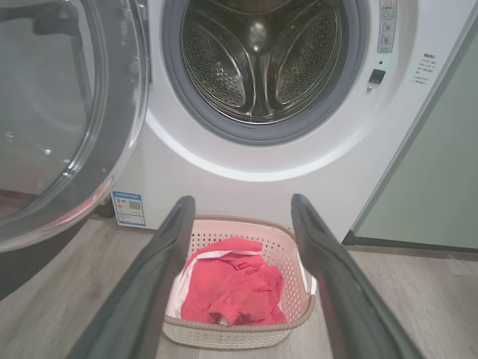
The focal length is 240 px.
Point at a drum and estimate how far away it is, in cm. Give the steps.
Position in the image: (260, 60)
Edge pixels: (184, 61), (336, 61)
Span in the image = 336 - 184 = 152 px
Actual span ~ 27.1 cm
Distance = focal length * actual span / span in the image = 240 * 27.1 / 152 = 42.8 cm
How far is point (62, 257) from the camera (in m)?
0.600
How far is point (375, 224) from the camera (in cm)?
66.0
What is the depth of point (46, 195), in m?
0.271
